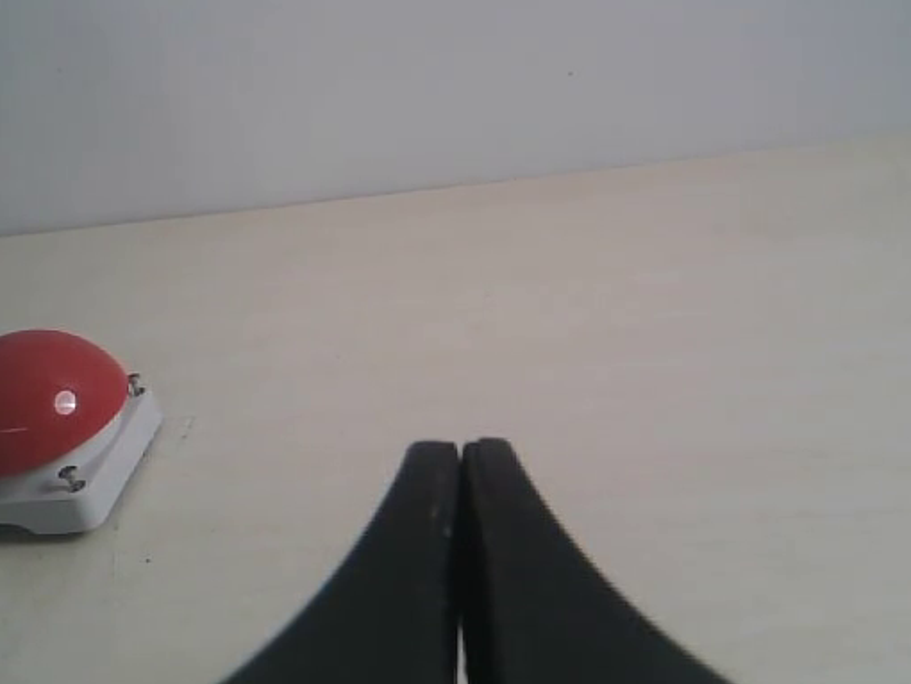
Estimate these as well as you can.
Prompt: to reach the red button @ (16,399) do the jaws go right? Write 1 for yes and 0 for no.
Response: 0

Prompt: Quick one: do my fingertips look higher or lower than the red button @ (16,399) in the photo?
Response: lower

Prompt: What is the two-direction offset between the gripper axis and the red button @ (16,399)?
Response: left by 18.8 centimeters, then down by 11.8 centimeters

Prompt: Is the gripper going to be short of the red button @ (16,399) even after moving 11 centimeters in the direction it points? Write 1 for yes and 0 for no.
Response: 1

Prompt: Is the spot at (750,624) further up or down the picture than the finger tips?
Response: down

